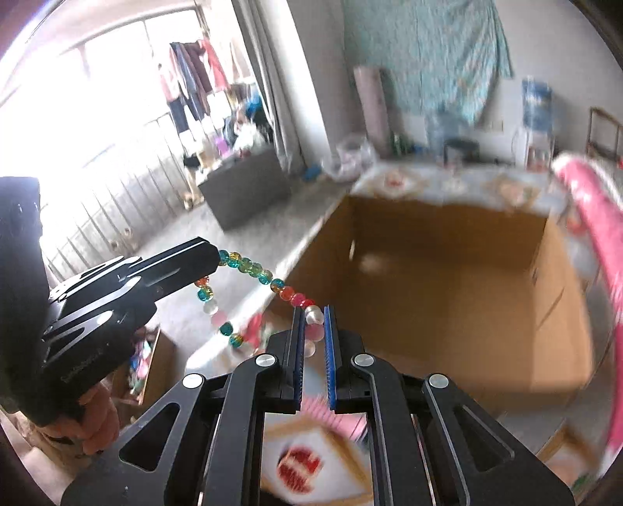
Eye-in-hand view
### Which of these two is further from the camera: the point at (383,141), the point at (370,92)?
The point at (383,141)

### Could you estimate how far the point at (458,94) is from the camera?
4.3 ft

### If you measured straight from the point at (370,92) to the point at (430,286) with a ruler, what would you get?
6.1 ft

